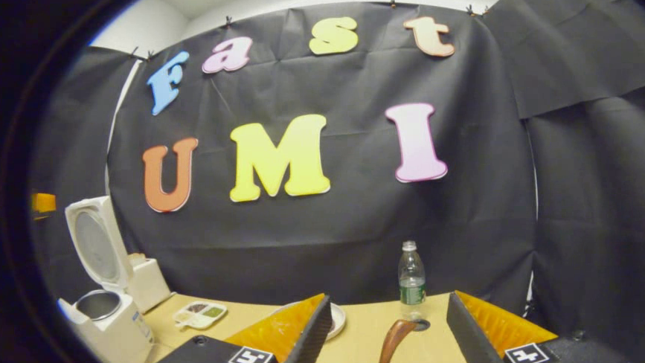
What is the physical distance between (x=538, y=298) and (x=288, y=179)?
1058 millimetres

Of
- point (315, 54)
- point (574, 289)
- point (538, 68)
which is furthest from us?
point (315, 54)

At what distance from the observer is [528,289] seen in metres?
0.559

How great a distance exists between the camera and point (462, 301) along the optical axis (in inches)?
4.08

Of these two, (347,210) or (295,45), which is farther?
(295,45)

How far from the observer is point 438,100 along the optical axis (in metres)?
0.722

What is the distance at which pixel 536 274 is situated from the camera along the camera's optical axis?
54.1 cm

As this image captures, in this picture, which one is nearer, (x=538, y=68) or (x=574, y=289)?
(x=574, y=289)

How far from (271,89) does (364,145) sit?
445 mm

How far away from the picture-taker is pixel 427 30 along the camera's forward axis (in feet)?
2.626

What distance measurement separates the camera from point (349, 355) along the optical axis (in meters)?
0.354

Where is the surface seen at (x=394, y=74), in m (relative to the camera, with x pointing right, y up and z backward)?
(0.238, 0.464, -0.778)

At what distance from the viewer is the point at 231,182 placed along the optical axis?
2.662 feet

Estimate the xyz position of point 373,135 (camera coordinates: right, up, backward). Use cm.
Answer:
(16.3, 17.4, -76.2)

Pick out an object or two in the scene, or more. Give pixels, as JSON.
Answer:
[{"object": "plastic water bottle", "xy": [411, 282]}, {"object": "dish", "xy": [199, 315]}, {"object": "white plate", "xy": [336, 319]}, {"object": "cooker", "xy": [106, 304]}]

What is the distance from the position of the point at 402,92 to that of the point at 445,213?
1.672ft

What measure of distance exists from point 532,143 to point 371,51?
29.62 inches

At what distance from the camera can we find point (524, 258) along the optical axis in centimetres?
58.6
